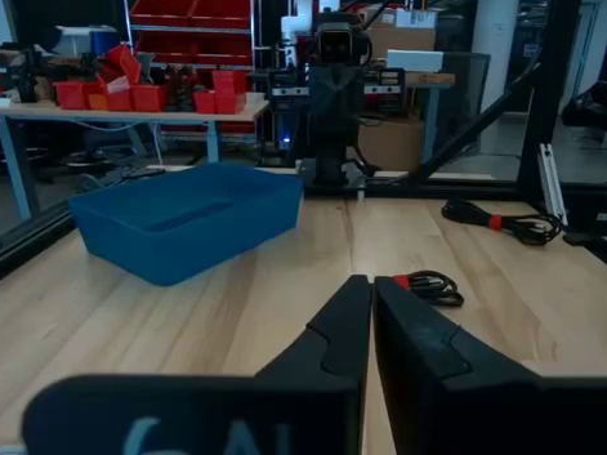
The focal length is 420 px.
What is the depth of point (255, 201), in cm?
53.4
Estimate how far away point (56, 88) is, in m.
2.245
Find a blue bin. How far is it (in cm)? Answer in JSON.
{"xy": [157, 218], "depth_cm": 62.3}
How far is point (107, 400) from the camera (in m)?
0.034
